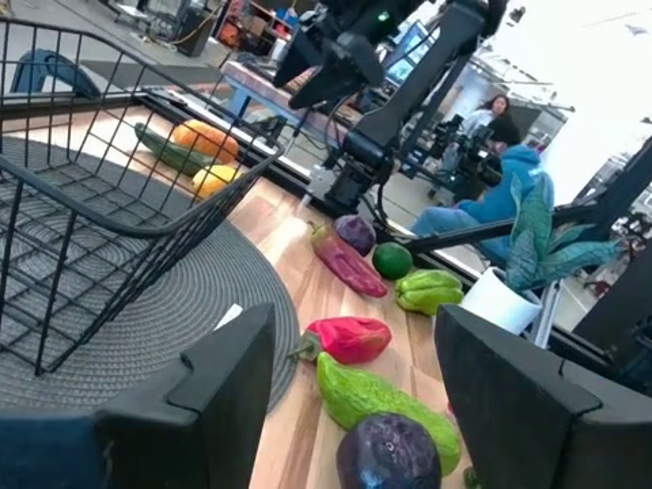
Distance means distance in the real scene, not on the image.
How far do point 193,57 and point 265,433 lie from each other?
5.663 m

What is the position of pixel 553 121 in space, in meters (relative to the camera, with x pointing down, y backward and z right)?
(-1.175, -4.203, 2.174)

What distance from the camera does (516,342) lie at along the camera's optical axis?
8.2 centimetres

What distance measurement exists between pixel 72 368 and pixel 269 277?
8.73 inches

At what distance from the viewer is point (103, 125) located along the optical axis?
0.556m

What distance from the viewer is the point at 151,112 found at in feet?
2.246

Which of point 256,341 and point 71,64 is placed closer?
point 256,341

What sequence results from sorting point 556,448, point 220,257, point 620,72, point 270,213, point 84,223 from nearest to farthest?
point 556,448
point 84,223
point 220,257
point 270,213
point 620,72

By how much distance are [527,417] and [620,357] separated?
877 millimetres

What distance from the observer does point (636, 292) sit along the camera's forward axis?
2321 mm

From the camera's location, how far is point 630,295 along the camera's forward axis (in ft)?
7.712

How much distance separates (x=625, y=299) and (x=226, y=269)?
2613 millimetres

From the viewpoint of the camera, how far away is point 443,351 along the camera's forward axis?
3.96 inches

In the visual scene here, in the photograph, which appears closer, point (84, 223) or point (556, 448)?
point (556, 448)

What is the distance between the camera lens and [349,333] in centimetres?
38.8

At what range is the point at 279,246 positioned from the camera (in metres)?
0.535

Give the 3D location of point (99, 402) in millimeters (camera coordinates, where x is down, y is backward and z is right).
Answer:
(89, -244, -127)
